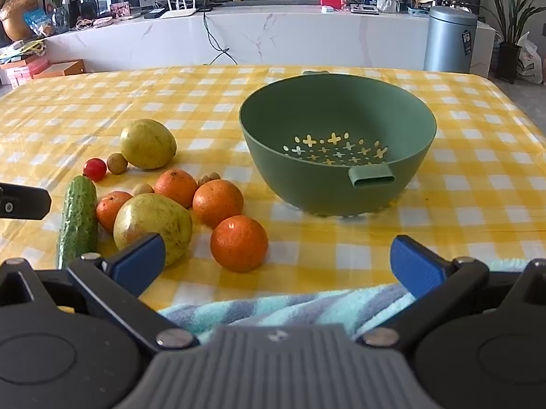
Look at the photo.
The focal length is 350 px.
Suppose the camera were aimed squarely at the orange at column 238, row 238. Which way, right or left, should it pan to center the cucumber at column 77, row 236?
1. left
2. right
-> 1
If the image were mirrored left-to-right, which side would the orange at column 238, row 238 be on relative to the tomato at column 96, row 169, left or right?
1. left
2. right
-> 1
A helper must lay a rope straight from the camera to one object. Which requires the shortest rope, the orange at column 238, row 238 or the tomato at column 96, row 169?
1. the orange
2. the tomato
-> 1
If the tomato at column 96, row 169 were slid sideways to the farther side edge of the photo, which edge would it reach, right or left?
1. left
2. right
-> 2
